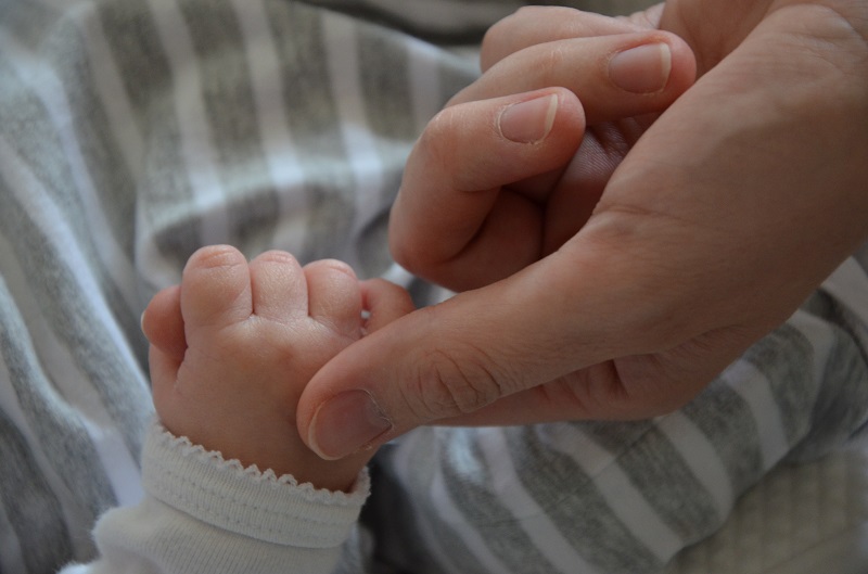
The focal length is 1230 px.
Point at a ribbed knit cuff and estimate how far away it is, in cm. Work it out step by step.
Position in the image: (246, 495)
Edge pixels: (142, 462), (350, 527)
Size in pixels = √((350 - 142)² + (527 - 462)²) = 218 px
True size ≈ 4.6 cm
Distance = focal length × true size / size in pixels = 1230 × 4.6 / 218 = 26.0 cm
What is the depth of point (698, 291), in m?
0.223
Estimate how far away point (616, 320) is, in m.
0.223
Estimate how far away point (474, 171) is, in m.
0.239
